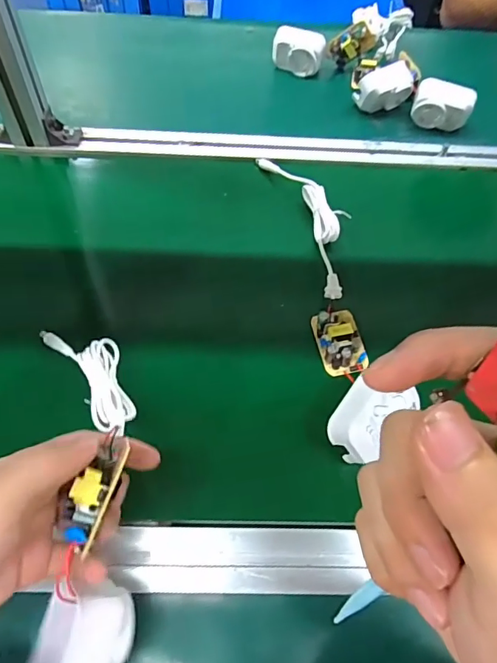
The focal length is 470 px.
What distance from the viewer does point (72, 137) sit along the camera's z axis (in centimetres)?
54.9

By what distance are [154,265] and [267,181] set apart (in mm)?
163

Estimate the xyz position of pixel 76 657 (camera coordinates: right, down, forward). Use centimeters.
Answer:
(-8.6, 16.3, 23.6)

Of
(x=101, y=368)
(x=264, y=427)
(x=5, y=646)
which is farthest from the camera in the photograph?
(x=264, y=427)

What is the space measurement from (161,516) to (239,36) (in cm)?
68.4

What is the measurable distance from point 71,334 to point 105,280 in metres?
0.070

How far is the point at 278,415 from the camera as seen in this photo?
42.5 cm

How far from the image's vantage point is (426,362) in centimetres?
14.4

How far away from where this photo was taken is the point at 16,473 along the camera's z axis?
0.209m

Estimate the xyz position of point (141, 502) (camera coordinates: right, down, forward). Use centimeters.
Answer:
(-8.8, 14.0, 38.9)

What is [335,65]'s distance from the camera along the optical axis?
0.676 metres

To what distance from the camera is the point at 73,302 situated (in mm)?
485

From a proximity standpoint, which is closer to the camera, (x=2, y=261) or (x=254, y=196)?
(x=2, y=261)

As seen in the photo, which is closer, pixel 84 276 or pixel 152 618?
pixel 152 618

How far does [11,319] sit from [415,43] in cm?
84.3

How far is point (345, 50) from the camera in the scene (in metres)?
0.650

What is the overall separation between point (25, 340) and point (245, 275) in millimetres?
243

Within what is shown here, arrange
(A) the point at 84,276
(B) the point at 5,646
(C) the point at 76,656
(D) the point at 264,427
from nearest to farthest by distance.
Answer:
(C) the point at 76,656, (B) the point at 5,646, (D) the point at 264,427, (A) the point at 84,276

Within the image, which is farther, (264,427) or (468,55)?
(468,55)

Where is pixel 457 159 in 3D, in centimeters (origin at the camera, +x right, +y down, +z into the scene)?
(25.2, -20.8, 57.1)

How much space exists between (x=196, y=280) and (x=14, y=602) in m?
0.348

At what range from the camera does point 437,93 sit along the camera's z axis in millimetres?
573

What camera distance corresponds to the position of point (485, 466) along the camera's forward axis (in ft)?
0.397
